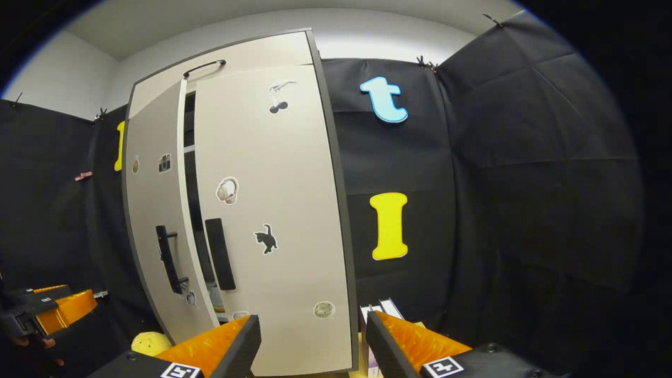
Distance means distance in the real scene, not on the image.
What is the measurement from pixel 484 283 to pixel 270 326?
86.4 centimetres

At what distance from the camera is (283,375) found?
380mm

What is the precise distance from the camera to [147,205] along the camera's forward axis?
0.342 meters

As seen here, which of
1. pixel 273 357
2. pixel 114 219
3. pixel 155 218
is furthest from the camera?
pixel 114 219

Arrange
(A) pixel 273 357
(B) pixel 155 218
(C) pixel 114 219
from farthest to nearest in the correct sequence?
(C) pixel 114 219
(A) pixel 273 357
(B) pixel 155 218

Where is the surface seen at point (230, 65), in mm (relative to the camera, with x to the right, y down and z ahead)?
(-227, -336, 413)

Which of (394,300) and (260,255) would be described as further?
(394,300)

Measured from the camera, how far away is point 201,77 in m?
0.405

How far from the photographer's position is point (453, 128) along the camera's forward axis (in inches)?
37.97

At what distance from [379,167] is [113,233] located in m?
1.171

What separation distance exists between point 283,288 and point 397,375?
14.99 inches

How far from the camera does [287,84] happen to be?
16.53 inches

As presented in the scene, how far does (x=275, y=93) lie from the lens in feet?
1.367

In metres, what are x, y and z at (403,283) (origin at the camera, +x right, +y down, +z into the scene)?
(0.305, 0.449, 0.871)

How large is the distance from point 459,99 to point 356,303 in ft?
3.448

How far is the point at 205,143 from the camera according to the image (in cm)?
39.7

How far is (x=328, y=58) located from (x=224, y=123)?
851 mm

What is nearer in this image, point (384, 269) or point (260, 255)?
point (260, 255)

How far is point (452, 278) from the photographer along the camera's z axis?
95.5cm

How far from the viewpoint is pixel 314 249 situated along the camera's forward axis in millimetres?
409

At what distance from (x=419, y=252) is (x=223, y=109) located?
0.916m

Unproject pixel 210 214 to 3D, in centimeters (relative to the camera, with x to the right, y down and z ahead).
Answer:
(-24.2, 5.1, 39.0)

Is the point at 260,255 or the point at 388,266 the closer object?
the point at 260,255
